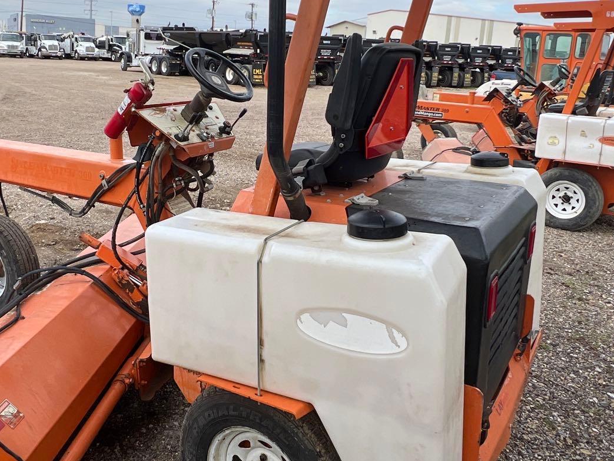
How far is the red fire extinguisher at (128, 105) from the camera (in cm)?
286.3
